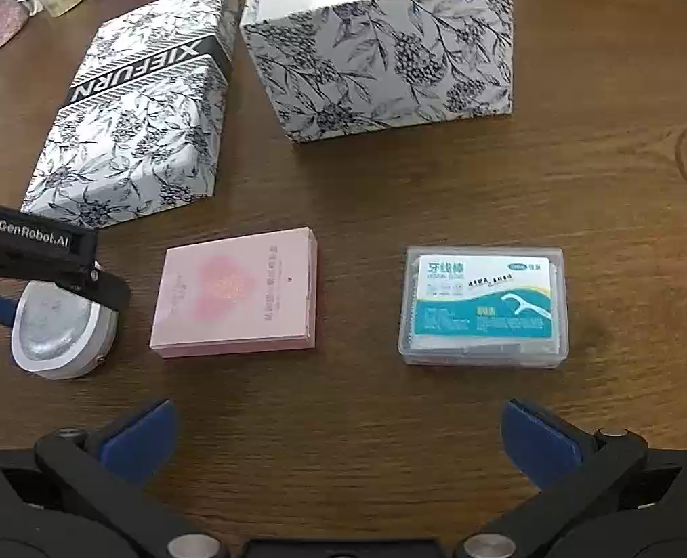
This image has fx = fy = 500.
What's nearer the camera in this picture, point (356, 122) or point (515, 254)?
point (515, 254)
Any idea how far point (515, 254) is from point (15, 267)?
9.6 in
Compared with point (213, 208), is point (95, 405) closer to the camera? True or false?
true
